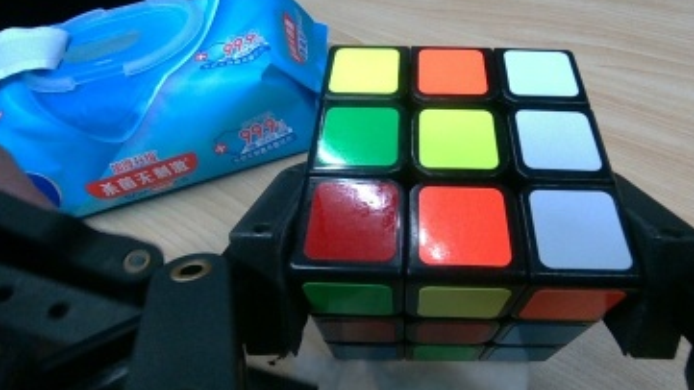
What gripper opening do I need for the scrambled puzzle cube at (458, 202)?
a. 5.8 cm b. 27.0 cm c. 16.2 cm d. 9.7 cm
a. 5.8 cm
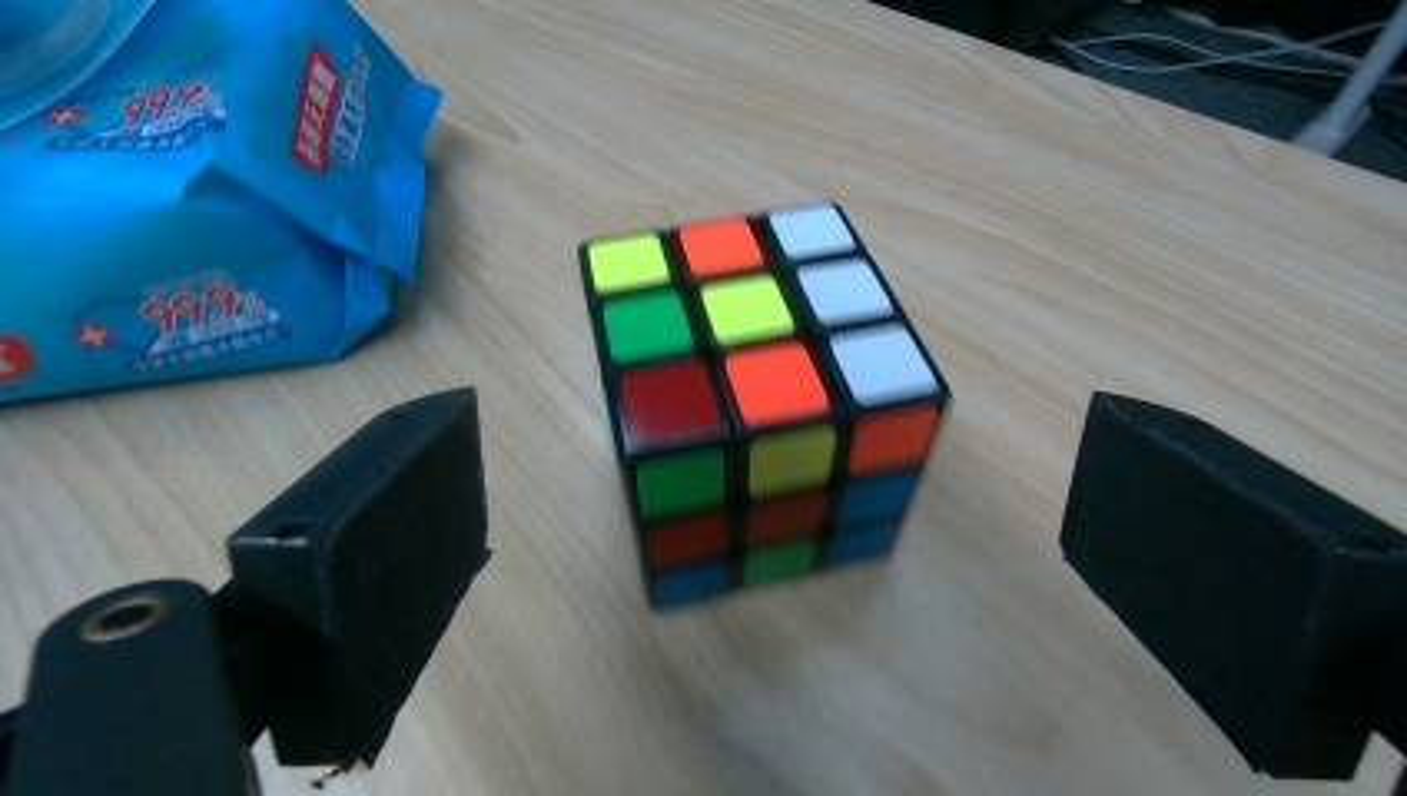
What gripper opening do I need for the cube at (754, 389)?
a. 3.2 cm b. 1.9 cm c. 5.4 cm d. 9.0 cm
c. 5.4 cm
